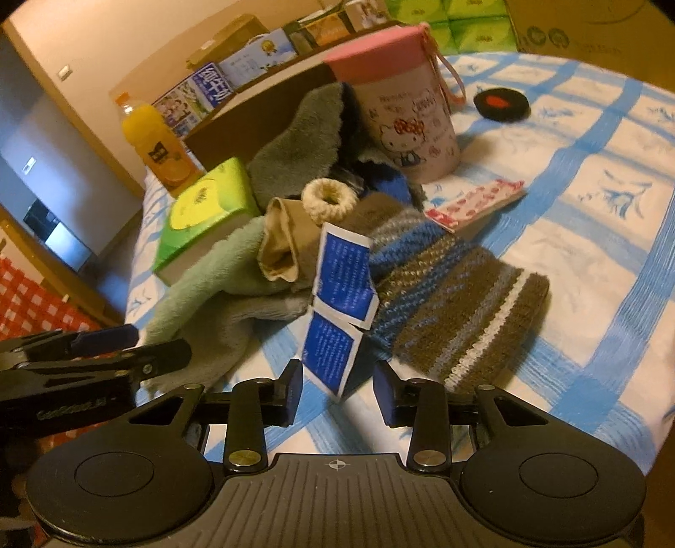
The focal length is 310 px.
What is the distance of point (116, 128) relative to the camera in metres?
1.28

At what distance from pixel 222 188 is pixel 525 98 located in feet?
1.15

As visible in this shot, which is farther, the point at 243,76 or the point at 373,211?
the point at 243,76

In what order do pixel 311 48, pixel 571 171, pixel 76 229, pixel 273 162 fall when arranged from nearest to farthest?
pixel 571 171 < pixel 273 162 < pixel 311 48 < pixel 76 229

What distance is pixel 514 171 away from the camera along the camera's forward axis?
22.9cm

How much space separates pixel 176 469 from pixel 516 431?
75 millimetres

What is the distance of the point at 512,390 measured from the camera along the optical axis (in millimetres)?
140

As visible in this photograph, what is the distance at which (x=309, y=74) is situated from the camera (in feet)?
0.97

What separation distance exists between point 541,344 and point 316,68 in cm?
34.4

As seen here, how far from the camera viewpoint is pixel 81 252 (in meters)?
2.41

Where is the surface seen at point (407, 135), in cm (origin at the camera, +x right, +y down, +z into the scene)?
(6.0, -13.0, 23.6)

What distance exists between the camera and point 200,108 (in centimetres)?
83.7

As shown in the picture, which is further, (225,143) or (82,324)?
(82,324)

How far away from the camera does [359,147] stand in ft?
0.82

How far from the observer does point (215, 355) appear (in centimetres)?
22.1

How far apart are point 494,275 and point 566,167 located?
153 millimetres

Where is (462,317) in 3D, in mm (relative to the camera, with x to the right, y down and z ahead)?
(66, 13, 154)

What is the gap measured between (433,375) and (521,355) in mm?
53

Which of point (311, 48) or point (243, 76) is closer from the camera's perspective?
point (311, 48)

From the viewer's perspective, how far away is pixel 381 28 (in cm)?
40.6

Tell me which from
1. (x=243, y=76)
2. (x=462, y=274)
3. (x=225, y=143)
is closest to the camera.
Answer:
(x=462, y=274)

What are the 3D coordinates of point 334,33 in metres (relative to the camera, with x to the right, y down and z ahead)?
(-0.005, -0.713, 0.655)

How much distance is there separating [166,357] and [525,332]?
0.641ft
